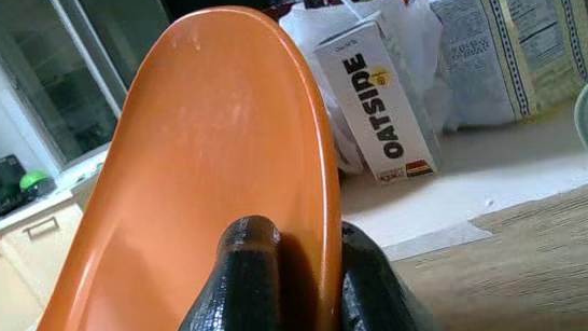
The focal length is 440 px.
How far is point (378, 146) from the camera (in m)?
0.312
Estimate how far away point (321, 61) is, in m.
0.295
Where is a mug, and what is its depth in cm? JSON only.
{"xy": [587, 123], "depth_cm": 16.8}
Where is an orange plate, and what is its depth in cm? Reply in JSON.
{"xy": [223, 137], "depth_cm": 15.7}
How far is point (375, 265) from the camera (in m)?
0.071
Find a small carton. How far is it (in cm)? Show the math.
Location: (395, 140)
Endpoints: (346, 30), (414, 176)
Span in the image = sqrt((414 - 346)^2 + (176 - 30)^2) = 161 px
Real span ≈ 11.2 cm
Depth = focal length * real span / span in the image = 440 * 11.2 / 161 = 30.6 cm
